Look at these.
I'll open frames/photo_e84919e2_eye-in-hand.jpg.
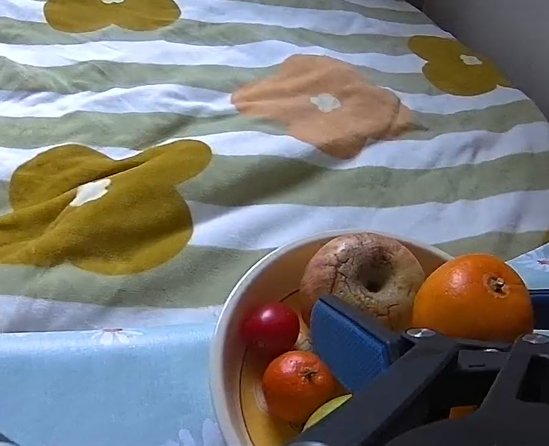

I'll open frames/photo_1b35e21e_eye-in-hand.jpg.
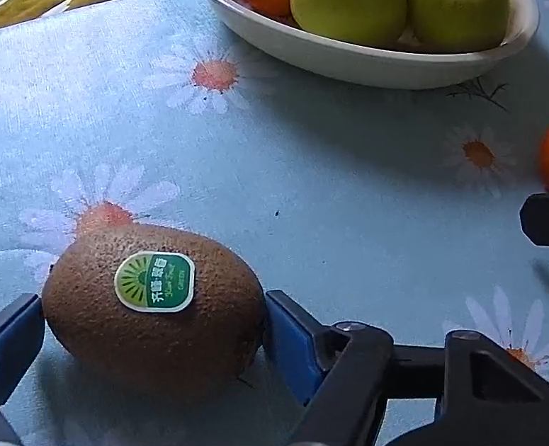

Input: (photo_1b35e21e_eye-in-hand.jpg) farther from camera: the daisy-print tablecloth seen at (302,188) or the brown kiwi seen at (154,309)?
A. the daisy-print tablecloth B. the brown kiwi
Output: A.
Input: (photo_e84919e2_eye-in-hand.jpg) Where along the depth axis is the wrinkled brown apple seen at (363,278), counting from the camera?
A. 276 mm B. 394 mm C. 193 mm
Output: A.
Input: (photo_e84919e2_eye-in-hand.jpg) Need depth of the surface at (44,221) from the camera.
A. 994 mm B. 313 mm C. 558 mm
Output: C.
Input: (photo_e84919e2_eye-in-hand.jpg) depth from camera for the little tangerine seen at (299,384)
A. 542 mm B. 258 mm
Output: B.
